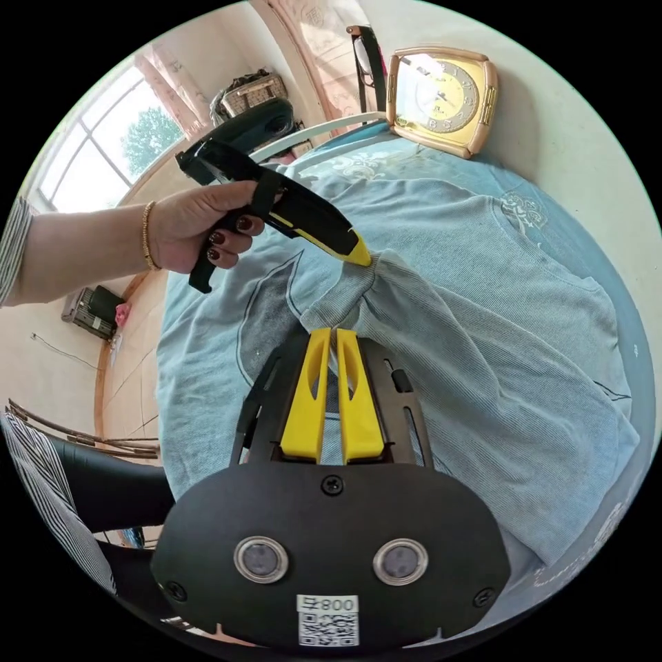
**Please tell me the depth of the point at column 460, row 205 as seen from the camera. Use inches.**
9.3 inches.

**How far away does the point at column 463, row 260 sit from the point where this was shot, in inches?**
7.9 inches.

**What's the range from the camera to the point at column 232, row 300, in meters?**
0.270 meters.

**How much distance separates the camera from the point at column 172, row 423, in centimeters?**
22.2 centimeters.

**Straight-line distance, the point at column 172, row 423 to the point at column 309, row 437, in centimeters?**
30.5 centimeters.

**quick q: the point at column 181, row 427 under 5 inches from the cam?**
No.

